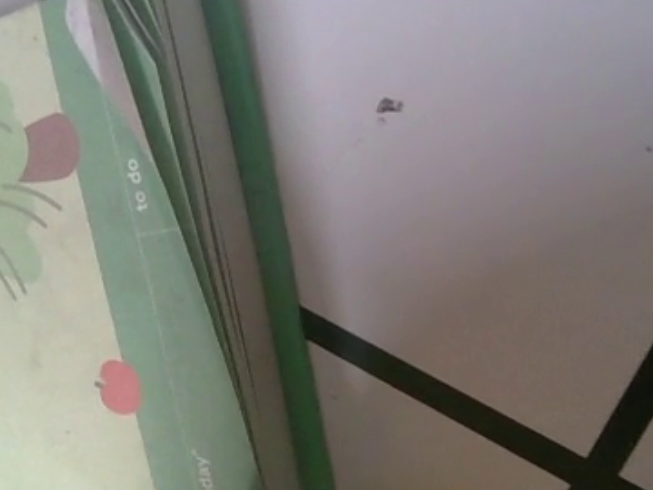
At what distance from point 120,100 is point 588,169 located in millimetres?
55

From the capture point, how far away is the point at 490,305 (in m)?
0.090

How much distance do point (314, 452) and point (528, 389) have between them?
3.0 cm

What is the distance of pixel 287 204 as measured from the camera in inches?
3.90

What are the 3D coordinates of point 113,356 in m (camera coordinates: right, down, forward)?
(-0.028, 0.015, 0.092)

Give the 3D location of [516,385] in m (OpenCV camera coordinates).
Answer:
(0.023, 0.017, 0.090)

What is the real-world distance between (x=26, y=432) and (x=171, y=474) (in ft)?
0.082

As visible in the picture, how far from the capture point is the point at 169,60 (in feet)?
0.280

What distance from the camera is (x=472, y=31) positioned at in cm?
8.7

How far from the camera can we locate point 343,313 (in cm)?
9.8

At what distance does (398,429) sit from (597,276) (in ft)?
0.106

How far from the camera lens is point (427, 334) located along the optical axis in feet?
0.307

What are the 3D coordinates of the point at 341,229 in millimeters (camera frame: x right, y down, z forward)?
(2, -2, 96)

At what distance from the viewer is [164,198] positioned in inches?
3.37

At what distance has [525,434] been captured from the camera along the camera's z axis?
0.090 meters

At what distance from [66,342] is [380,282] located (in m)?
0.043

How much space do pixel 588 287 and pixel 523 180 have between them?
0.048 ft

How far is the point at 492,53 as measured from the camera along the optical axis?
8.7 centimetres
